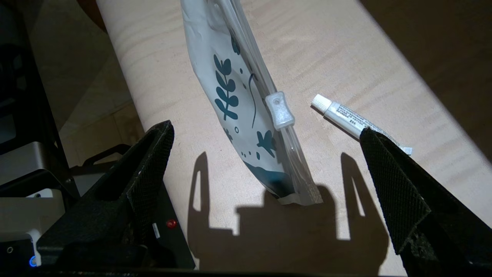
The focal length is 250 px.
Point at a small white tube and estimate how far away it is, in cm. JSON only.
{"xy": [358, 122], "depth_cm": 17.4}
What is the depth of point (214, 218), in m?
0.180
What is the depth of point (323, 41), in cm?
20.8
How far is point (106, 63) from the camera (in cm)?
119.8
